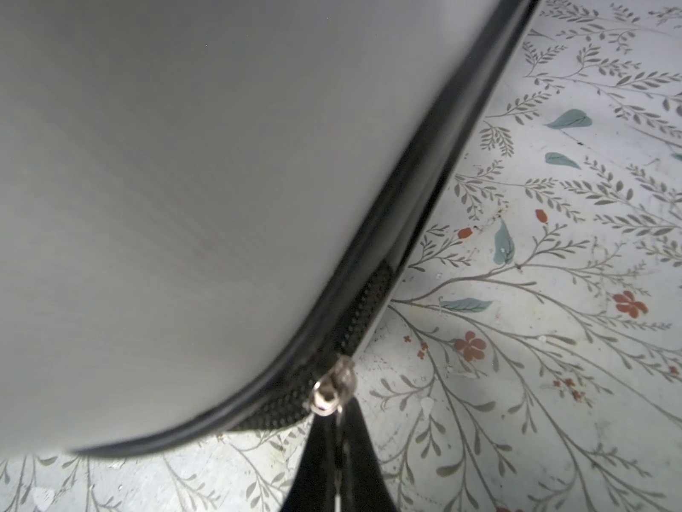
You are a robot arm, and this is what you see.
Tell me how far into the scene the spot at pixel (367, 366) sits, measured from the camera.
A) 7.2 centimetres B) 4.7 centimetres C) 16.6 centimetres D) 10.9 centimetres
C
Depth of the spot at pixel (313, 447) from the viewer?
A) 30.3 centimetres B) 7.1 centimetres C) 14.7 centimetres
B
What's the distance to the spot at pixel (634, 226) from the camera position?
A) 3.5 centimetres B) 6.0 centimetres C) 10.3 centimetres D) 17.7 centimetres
D
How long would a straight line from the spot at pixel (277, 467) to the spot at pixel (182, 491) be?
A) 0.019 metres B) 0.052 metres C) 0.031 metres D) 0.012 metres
B
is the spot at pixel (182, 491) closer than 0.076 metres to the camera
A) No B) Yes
A
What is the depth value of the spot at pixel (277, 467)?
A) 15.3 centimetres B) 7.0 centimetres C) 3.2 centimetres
A
